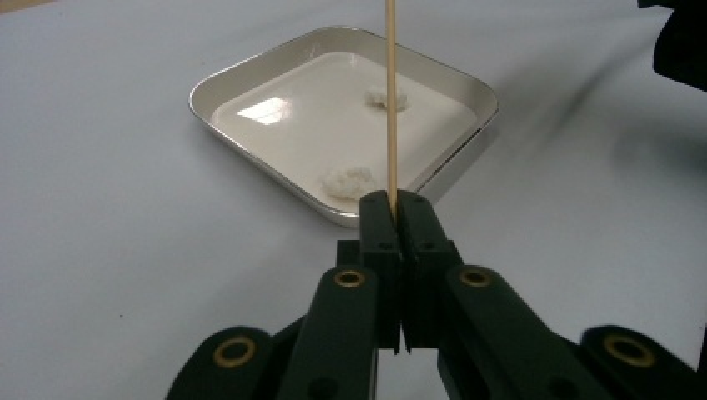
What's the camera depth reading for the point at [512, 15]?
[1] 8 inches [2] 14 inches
2

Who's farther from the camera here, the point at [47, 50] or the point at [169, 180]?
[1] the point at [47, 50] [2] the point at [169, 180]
1

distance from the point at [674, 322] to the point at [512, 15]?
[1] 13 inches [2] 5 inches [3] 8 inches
1

